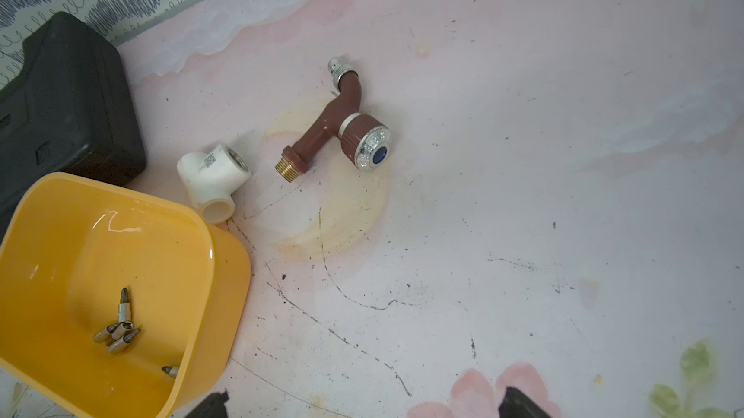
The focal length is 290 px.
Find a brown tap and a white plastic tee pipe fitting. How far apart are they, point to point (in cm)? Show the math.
Brown tap: pixel (362, 133), depth: about 22.6 cm
White plastic tee pipe fitting: pixel (213, 175), depth: about 26.2 cm
Gap in the image plane: about 13.6 cm
Depth gap = 26.2 - 22.6 = 3.6 cm
Straight-line distance = sqrt(gap in the image plane^2 + depth gap^2) = sqrt(13.6^2 + 3.6^2) = 14.1 cm
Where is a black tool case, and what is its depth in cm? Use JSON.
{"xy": [57, 121], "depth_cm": 28.6}
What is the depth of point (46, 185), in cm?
27.5
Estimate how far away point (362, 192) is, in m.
0.26
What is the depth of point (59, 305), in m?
0.32
